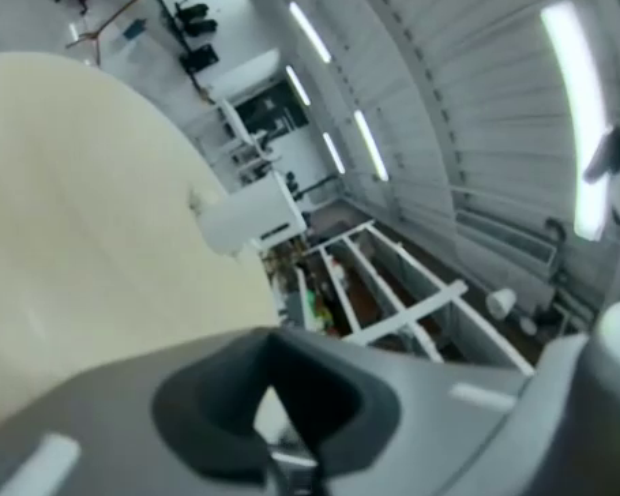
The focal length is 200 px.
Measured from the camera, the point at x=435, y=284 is 1.87 metres away.
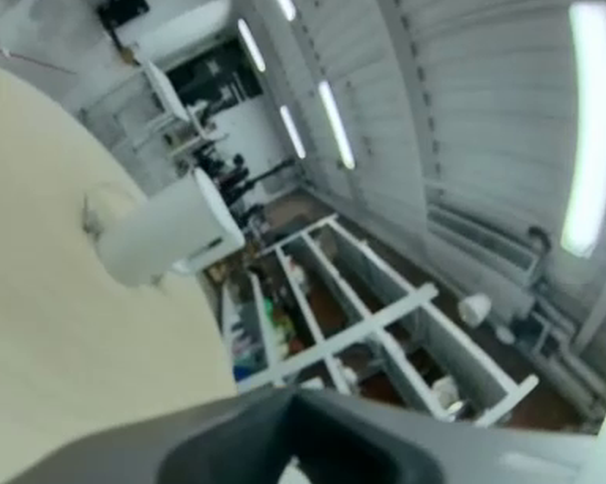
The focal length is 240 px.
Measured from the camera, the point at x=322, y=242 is 3.53 metres away.
